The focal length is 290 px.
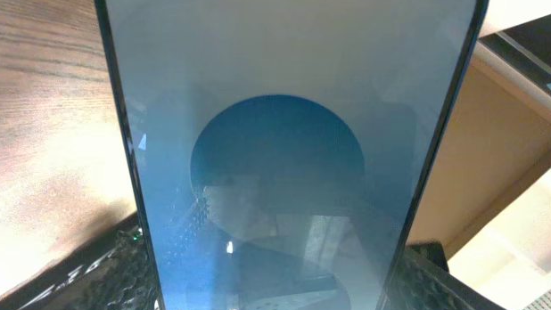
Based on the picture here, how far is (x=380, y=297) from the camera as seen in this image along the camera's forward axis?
0.306 feet

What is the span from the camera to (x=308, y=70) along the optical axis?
6.5 centimetres

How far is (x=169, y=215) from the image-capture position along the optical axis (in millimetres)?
82

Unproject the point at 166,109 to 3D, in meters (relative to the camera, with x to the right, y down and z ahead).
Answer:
(-0.026, -0.011, 0.070)

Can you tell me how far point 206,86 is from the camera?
6.7 cm

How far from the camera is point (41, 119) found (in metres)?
0.21

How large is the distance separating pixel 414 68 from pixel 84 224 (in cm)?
44.9

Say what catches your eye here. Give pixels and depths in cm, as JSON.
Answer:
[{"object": "phone", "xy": [285, 155], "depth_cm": 7.4}]

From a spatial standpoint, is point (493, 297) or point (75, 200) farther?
point (493, 297)

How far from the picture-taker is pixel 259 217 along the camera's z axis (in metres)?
0.08

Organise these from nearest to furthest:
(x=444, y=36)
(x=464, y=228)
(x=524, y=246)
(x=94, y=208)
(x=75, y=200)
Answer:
(x=444, y=36) → (x=75, y=200) → (x=94, y=208) → (x=464, y=228) → (x=524, y=246)

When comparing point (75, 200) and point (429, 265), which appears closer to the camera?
point (429, 265)

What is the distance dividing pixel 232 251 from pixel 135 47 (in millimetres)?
61

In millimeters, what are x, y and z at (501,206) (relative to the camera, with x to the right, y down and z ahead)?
(681, 155, 859)

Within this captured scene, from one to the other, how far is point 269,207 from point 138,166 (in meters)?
0.04

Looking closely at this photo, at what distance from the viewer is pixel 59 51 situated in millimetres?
181

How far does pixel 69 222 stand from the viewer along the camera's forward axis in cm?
34.9

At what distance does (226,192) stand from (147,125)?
26 mm
